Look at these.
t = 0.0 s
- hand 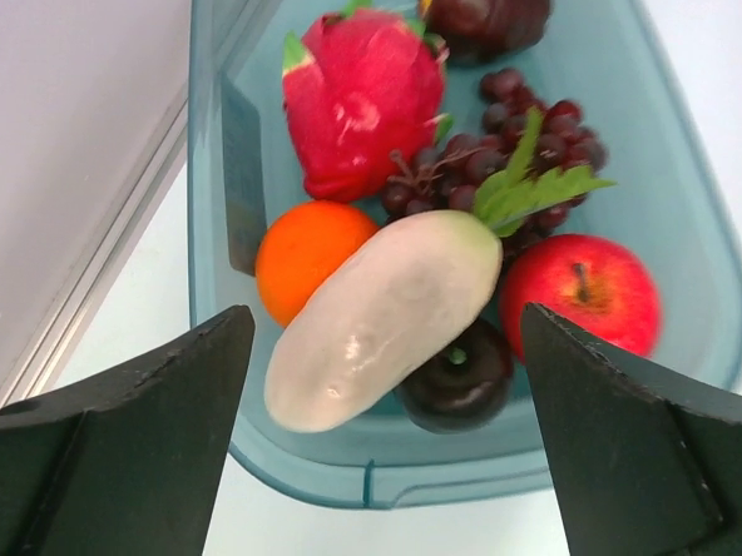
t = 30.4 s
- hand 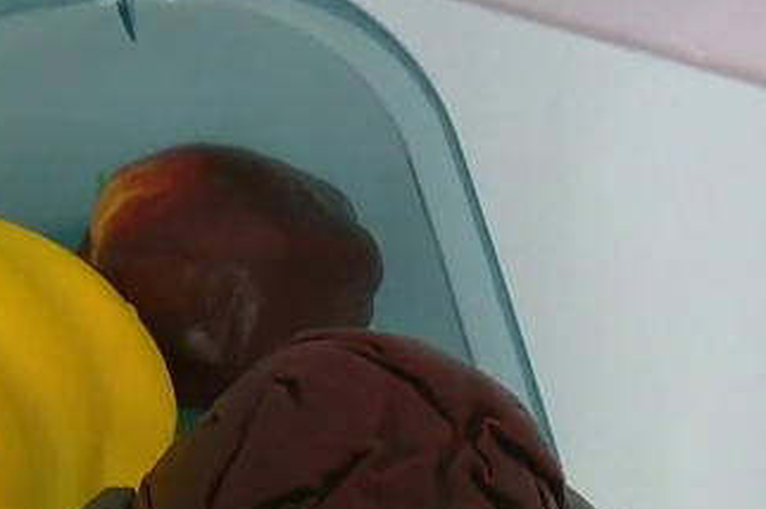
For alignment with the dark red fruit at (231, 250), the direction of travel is left.
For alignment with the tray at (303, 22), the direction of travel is left.
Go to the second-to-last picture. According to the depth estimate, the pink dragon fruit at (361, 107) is 253mm from the camera.
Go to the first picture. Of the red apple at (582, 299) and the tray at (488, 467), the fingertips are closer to the tray.
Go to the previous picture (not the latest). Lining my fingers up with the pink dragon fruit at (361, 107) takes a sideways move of 12mm to the left.
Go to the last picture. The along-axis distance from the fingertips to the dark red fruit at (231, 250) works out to 101mm.
